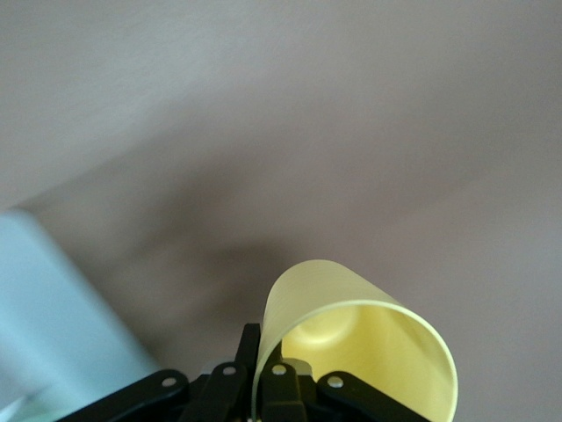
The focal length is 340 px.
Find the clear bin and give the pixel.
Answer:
(52, 307)

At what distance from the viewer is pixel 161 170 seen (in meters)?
0.24

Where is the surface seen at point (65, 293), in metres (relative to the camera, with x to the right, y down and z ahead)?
(-0.158, 0.057, 0.243)

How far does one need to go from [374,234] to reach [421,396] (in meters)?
0.17

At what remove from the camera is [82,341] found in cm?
25.6

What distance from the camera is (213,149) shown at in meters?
0.24

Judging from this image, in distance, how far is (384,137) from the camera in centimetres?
28.1

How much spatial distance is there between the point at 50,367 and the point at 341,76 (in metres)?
0.31

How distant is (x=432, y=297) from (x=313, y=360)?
0.21 meters

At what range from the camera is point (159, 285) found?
0.865 ft

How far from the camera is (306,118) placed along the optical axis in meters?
0.26

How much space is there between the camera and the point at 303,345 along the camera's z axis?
200mm

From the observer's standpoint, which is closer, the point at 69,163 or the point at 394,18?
the point at 69,163

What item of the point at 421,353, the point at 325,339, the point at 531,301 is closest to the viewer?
the point at 421,353

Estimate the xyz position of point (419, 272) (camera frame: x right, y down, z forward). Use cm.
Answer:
(13.5, 5.8, 33.8)

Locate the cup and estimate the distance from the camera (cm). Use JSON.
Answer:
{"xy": [368, 343], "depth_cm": 18.6}

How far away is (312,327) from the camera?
20.5cm

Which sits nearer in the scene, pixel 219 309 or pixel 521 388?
pixel 219 309

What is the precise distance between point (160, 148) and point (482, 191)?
0.964ft
